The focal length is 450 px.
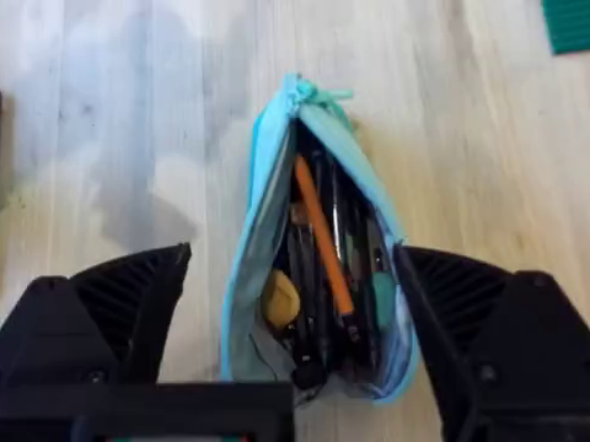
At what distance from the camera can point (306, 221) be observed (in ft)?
1.019

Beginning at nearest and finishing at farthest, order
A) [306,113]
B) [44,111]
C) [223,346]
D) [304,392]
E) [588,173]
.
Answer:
1. [223,346]
2. [306,113]
3. [304,392]
4. [588,173]
5. [44,111]

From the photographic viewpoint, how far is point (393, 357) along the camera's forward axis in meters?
0.268

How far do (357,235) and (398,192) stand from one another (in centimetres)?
6.2

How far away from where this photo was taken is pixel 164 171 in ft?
1.249

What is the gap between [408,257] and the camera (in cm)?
16.8

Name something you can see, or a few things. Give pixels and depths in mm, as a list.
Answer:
- orange pen (318, 236): 300 mm
- bag (257, 233): 267 mm

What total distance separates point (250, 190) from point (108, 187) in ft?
0.427

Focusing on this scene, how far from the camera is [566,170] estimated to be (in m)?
0.335

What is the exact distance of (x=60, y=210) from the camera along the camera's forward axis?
1.268 ft

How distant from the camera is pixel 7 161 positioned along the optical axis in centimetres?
40.4

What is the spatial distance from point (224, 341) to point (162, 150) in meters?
0.203

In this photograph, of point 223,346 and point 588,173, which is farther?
point 588,173

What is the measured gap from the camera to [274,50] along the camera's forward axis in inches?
15.25

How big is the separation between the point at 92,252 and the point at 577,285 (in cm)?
37.3

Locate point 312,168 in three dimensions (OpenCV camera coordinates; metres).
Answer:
(0.012, -0.036, 0.309)

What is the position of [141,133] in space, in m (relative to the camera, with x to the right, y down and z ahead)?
(-0.134, -0.077, 0.390)

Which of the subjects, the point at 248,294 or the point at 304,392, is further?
the point at 304,392
